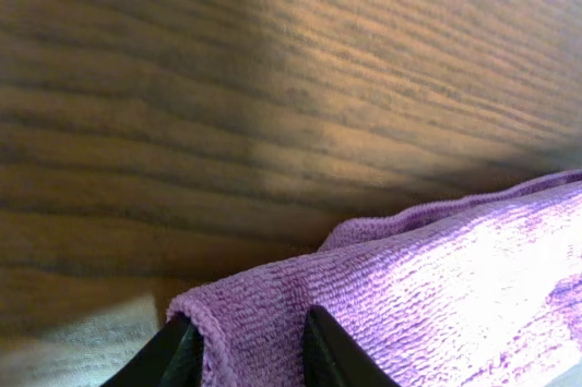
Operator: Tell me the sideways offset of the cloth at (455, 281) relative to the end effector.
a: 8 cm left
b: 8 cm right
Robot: b
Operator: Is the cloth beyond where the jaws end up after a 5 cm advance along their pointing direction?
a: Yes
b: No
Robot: b
